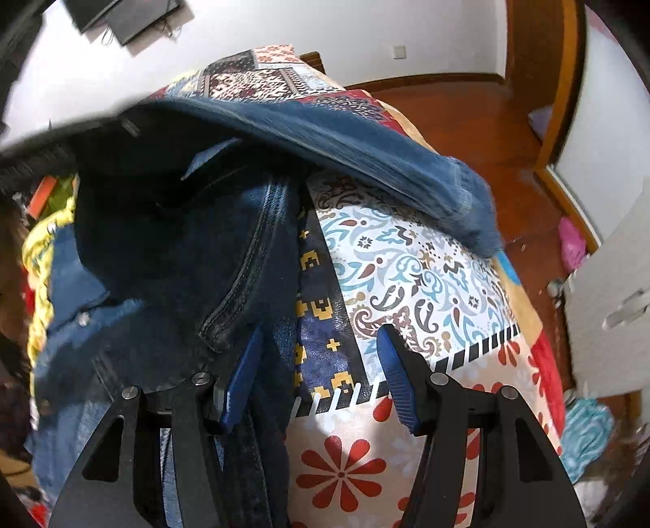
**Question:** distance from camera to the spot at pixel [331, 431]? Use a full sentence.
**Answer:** From the viewpoint of this photo, the spot at pixel [331, 431] is 10.0 centimeters away.

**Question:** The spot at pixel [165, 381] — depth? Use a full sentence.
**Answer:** Relative to the camera, the spot at pixel [165, 381] sits at a depth of 11.2 centimeters.

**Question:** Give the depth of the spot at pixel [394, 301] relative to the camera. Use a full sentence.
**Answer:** The distance between the lens and the spot at pixel [394, 301] is 12.5 centimeters.

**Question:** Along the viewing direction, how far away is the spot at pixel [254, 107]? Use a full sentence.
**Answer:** The distance from the camera to the spot at pixel [254, 107] comes out to 10.7 centimeters.

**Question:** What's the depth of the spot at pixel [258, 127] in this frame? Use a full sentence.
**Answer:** Along the camera's viewing axis, the spot at pixel [258, 127] is 10.9 centimeters out.

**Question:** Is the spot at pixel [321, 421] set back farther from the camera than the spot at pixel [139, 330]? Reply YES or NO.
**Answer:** NO.

